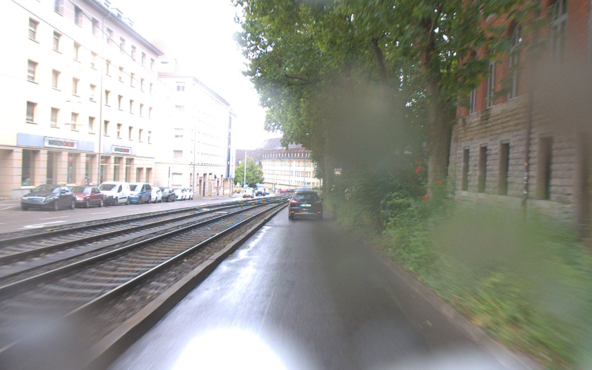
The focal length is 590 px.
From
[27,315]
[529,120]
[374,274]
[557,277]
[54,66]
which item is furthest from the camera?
[54,66]

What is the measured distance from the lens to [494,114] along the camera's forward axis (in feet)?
77.0

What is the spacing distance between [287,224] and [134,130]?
4321 centimetres

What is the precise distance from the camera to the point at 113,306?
7964 millimetres

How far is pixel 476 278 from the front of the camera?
6.68 meters

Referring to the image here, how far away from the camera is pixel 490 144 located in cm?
2387

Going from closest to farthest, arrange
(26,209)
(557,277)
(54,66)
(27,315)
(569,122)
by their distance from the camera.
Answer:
(557,277) < (27,315) < (569,122) < (26,209) < (54,66)

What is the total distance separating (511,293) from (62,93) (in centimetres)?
4615

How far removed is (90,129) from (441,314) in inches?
1961

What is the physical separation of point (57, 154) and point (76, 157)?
397cm

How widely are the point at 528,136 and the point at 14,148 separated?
33023mm

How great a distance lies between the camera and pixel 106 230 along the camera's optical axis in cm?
2115

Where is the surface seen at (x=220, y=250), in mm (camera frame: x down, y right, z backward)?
(1547, -1879, -14618)

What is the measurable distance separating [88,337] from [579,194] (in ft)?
45.5

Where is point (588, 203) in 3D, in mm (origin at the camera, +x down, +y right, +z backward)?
(487, 8014, -15958)

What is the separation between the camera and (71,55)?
4798 cm

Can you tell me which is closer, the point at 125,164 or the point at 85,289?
the point at 85,289

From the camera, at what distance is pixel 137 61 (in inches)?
2584

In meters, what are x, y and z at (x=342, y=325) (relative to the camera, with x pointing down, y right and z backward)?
(1.57, 0.55, -6.89)

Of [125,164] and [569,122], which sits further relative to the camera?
[125,164]

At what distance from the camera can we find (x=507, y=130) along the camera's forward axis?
21.8 meters

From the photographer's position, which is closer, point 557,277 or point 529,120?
point 557,277

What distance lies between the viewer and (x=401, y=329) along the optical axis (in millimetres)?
6630
